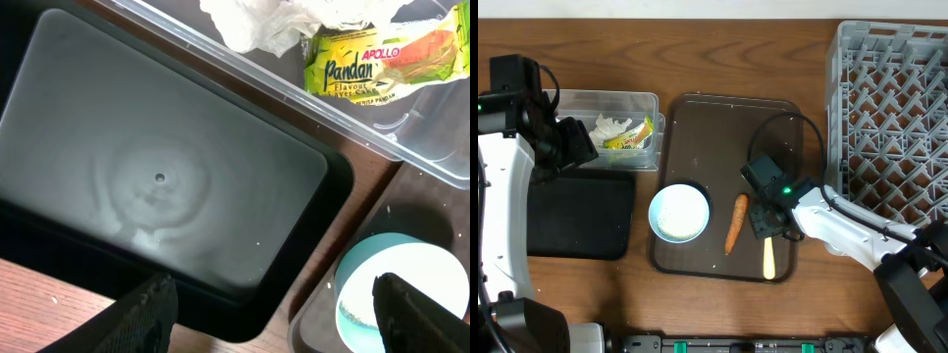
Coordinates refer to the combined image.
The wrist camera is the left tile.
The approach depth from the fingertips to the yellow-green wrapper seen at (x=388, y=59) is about 7.6 inches.
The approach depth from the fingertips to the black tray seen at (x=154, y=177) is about 6.6 inches.
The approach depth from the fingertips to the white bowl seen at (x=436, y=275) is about 5.9 inches.
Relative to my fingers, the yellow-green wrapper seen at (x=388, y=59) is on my right.
